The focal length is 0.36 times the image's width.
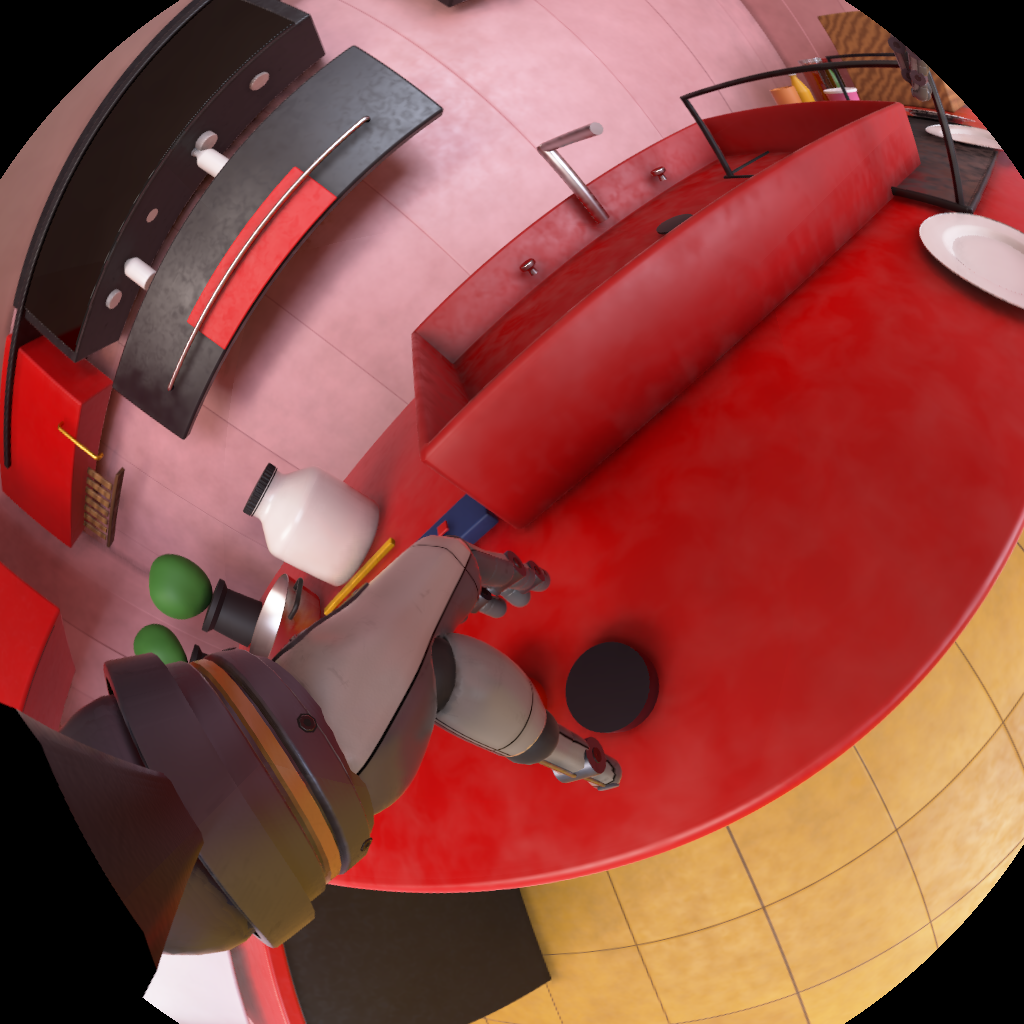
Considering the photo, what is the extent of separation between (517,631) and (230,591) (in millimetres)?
1202

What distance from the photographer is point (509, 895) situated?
0.764 meters

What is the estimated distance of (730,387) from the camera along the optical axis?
27.1 cm

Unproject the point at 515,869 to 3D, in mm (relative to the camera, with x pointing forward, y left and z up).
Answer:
(179, -3, -262)

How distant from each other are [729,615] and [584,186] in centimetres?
77.9

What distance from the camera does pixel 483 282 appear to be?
25.66 inches

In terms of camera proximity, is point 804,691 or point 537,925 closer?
point 804,691

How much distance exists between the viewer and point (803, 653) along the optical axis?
0.151 m

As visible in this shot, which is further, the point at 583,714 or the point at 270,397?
the point at 270,397

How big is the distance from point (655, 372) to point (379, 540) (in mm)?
485

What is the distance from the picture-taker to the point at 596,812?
17.7cm

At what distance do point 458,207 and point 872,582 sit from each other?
52.95 inches

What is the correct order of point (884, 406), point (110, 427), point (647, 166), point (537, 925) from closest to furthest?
1. point (884, 406)
2. point (647, 166)
3. point (537, 925)
4. point (110, 427)

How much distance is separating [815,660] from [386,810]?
40.3cm

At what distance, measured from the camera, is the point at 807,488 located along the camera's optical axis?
19.1 centimetres

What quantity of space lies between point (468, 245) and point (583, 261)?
0.629 m

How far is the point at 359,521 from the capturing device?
22.82 inches

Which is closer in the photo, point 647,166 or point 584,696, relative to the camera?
point 584,696

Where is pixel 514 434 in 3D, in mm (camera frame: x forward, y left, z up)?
(291, -2, 62)

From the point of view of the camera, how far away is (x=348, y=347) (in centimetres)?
111.2

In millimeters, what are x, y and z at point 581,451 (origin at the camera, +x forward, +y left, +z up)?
(318, -61, 53)

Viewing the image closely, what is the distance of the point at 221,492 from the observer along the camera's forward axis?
1.269m

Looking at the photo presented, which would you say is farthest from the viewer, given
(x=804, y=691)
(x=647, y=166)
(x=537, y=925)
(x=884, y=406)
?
(x=537, y=925)
